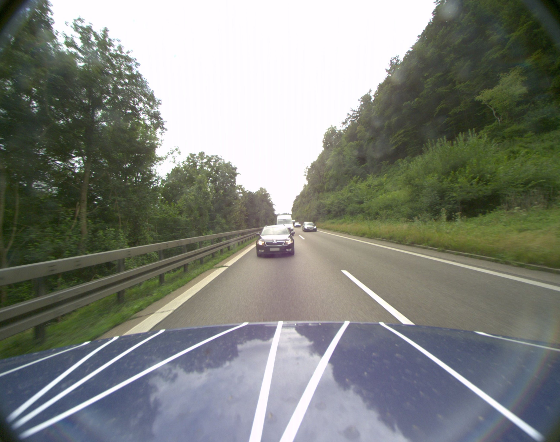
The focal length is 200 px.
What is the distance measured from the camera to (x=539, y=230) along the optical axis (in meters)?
8.39

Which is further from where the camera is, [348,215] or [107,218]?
[348,215]

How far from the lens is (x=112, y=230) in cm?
1027

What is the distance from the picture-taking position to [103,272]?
3521 mm

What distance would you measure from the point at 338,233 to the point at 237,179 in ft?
58.1

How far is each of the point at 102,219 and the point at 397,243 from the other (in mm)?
18425

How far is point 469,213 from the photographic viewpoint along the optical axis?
14600 mm

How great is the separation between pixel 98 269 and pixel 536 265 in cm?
1048

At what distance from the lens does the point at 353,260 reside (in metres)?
8.29

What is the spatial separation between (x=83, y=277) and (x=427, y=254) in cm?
1155

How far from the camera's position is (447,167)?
17170 millimetres

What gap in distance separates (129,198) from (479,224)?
64.5 feet

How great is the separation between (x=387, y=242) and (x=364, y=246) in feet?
6.01

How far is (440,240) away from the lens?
30.4ft

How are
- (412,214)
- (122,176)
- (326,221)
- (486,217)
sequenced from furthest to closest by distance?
(326,221), (412,214), (486,217), (122,176)

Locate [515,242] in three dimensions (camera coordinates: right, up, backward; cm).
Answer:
(795, -66, -666)

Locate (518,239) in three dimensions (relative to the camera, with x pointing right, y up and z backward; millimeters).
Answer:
(8702, -588, -7205)

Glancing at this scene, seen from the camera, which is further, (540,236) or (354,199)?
(354,199)

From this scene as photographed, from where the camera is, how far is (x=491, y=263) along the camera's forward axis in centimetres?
651

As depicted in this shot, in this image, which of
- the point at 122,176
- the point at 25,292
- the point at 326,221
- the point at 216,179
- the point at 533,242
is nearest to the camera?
the point at 25,292

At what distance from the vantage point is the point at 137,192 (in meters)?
12.2

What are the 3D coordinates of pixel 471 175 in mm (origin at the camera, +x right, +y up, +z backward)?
(14792, 3687, -15262)

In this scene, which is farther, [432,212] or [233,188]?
[233,188]
